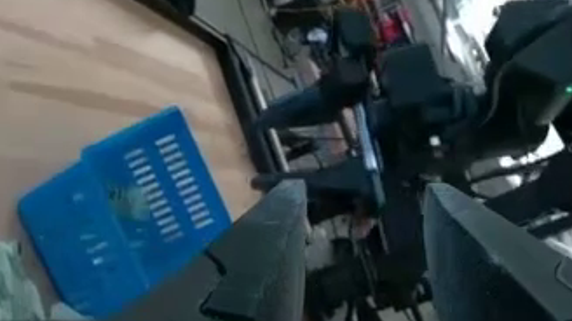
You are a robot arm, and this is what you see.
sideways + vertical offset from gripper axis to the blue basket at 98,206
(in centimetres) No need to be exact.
left: 13 and down: 9
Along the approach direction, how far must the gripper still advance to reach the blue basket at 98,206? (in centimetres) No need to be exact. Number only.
16
